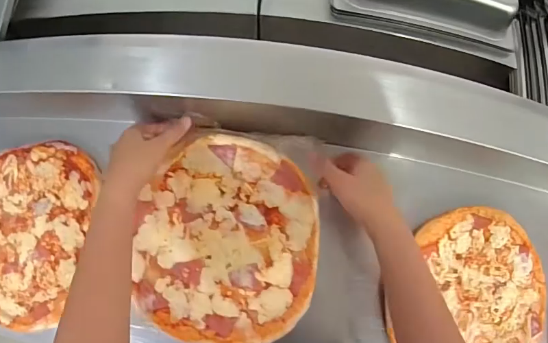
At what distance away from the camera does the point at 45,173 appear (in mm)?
500

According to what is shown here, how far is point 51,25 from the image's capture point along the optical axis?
1.676 feet

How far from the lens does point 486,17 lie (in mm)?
475

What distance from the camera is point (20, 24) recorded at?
51.5cm

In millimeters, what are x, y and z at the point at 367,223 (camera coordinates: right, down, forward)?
(87, 46, 382)

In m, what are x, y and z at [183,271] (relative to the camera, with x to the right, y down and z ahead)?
(-0.107, 0.117, 0.477)

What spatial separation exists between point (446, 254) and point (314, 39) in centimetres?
31.9

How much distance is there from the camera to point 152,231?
483 mm

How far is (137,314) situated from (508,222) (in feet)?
1.597

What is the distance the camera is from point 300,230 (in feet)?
1.609

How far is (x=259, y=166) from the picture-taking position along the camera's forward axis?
48.6 centimetres

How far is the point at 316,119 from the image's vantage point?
50.1 cm

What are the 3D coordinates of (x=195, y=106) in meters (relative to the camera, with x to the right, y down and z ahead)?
(-0.089, -0.077, 0.481)

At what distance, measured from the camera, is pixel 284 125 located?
50.4 centimetres

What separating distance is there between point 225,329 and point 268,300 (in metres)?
0.060
